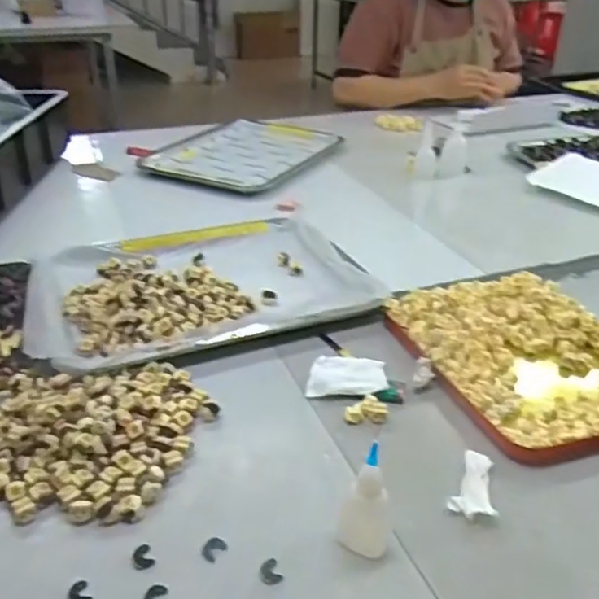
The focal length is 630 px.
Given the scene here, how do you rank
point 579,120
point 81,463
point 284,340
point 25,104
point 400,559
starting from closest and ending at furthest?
1. point 400,559
2. point 81,463
3. point 284,340
4. point 25,104
5. point 579,120

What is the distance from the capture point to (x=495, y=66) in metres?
1.606

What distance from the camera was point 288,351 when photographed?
632mm

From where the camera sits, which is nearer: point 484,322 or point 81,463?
point 81,463

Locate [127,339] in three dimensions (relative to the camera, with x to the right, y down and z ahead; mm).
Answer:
(-168, 39, 617)

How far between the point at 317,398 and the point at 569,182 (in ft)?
2.269

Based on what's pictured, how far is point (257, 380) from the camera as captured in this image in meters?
0.590

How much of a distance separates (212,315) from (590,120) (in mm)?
1119

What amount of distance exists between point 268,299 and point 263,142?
597mm

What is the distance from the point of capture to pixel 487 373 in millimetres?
589

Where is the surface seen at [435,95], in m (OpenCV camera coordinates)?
(0.316, -0.476, 1.471)

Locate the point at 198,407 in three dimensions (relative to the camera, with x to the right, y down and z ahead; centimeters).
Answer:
(-8.7, 9.3, 54.1)

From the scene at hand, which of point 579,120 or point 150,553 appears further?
point 579,120

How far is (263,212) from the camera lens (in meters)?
0.962

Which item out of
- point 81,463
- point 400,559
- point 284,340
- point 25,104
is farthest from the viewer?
point 25,104

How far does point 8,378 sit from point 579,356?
20.96 inches

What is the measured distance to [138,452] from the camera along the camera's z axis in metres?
0.489

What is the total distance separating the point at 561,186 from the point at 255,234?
1.734ft

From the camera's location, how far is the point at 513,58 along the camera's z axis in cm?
164.0

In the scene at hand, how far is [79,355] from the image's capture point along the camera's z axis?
59.5cm

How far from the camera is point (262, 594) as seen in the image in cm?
39.9

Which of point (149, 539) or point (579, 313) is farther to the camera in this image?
point (579, 313)

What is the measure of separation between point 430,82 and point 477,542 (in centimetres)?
123.7
